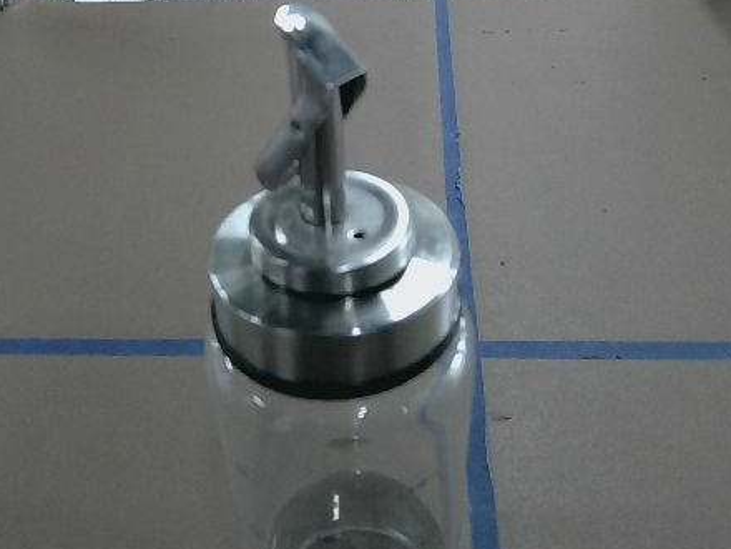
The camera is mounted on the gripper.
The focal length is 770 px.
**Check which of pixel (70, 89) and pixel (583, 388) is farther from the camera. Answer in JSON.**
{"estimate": "pixel (70, 89)"}

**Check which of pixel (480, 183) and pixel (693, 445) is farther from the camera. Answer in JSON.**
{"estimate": "pixel (480, 183)"}

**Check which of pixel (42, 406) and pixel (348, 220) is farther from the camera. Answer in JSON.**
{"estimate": "pixel (42, 406)"}

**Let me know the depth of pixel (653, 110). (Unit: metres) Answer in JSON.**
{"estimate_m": 0.497}

